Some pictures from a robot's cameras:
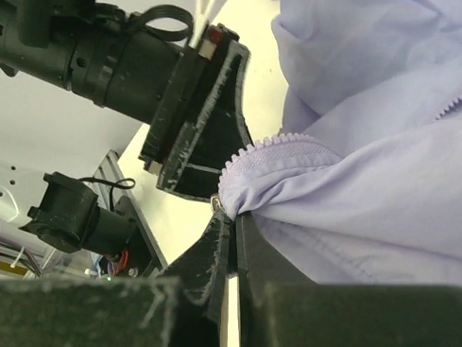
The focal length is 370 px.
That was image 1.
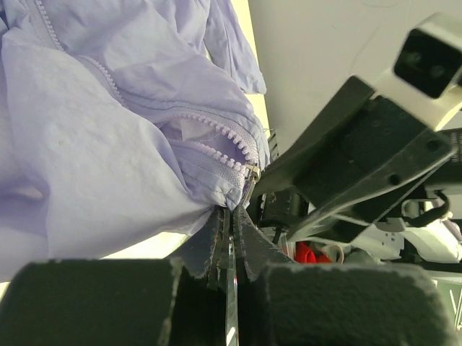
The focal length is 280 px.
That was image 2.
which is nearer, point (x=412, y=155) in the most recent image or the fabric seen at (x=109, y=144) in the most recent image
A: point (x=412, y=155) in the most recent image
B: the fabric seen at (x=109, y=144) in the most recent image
B
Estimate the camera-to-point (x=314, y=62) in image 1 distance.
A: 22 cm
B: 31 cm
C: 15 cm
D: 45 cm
B
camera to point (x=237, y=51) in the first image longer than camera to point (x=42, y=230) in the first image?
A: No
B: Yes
A
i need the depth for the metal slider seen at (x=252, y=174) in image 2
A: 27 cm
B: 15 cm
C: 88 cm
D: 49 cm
B
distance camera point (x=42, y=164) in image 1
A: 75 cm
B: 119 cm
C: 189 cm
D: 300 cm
A
